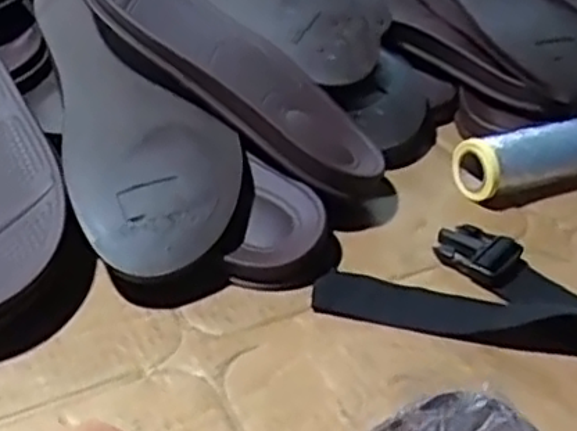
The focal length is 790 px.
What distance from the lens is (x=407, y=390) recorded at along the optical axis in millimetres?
407

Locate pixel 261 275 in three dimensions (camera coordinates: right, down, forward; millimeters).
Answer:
(-16, 34, 449)

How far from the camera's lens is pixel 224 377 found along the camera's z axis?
1.318 feet

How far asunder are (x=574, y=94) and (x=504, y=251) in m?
0.155

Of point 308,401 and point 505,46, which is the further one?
point 505,46

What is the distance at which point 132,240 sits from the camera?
0.426 metres

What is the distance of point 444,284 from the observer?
18.37 inches

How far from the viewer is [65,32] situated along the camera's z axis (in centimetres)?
52.1

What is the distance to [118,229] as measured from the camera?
0.428m

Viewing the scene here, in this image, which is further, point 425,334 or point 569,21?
point 569,21

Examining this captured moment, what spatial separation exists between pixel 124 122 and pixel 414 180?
20.0 cm

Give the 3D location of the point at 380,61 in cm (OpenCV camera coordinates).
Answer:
(7.0, -11.7, 60.9)

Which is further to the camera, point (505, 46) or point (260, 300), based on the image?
point (505, 46)

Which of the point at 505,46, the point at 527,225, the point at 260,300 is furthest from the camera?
the point at 505,46

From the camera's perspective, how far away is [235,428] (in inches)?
15.01

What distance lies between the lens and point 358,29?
56.9 cm

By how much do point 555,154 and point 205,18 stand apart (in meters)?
0.248

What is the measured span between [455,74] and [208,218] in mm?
263

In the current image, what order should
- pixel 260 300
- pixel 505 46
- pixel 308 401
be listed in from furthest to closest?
pixel 505 46 > pixel 260 300 > pixel 308 401

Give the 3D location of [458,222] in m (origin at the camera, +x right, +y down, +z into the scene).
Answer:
(0.106, 0.004, 0.507)

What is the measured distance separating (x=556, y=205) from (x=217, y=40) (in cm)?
24.5

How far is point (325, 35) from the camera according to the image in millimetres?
562

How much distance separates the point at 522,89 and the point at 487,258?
16.5 cm
